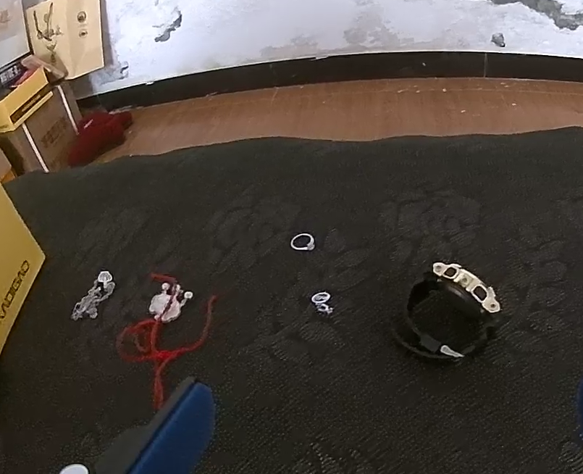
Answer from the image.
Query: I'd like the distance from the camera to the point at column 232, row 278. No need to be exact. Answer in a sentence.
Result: The depth is 36 centimeters.
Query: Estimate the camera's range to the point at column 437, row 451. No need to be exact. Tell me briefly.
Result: 23 centimeters.
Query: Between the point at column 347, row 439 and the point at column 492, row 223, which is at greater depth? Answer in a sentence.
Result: The point at column 492, row 223 lies farther out.
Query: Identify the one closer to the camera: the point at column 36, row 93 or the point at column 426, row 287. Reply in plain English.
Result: The point at column 426, row 287, by the look of it.
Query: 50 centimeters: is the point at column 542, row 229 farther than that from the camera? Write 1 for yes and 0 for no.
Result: 0
